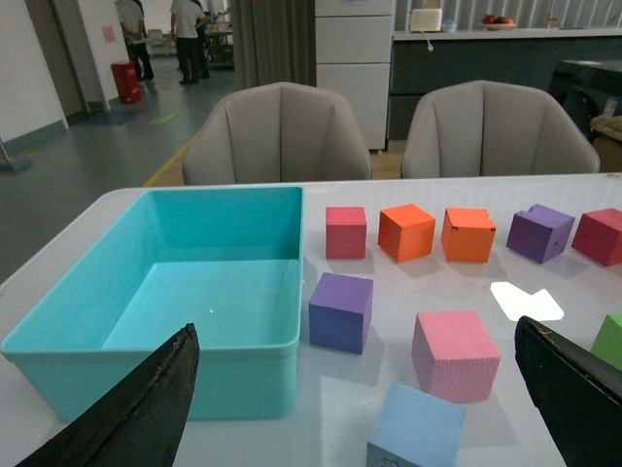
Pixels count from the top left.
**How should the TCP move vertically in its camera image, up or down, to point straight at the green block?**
Down.

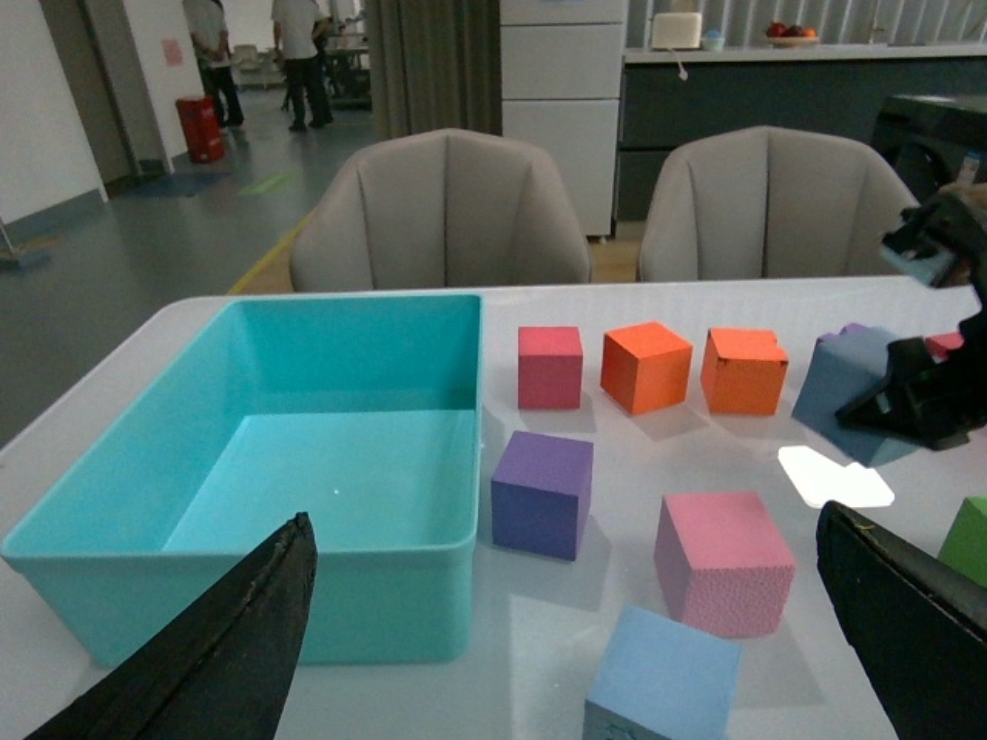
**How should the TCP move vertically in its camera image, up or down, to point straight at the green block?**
Down.

